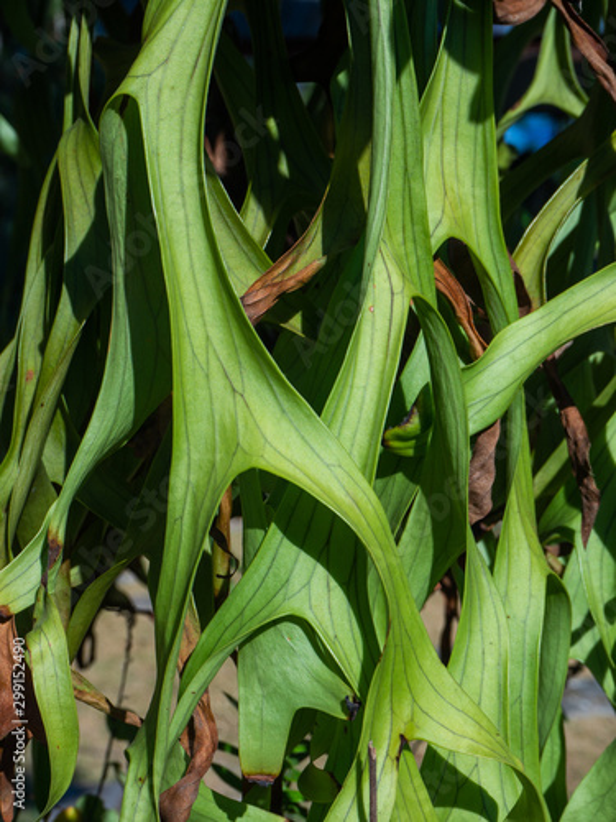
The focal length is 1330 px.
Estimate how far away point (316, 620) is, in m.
0.770
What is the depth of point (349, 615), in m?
0.778
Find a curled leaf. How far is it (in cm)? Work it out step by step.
Position in the image: (278, 283)
Endpoints: (245, 311), (326, 257)
Size in pixels = sqrt((326 - 245)**2 + (311 - 257)**2) = 97 px
Physical size ~ 5.6 cm
Distance from the camera = focal length * physical size / size in pixels = 1330 * 5.6 / 97 = 76.8 cm
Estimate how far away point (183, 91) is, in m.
0.735
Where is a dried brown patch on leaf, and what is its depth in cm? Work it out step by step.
Position in the image: (575, 447)
Endpoints: (552, 355), (585, 546)
Size in pixels = sqrt((585 - 552)**2 + (546 - 355)**2) = 194 px
Physical size ~ 12.8 cm
Distance from the camera = focal length * physical size / size in pixels = 1330 * 12.8 / 194 = 87.8 cm
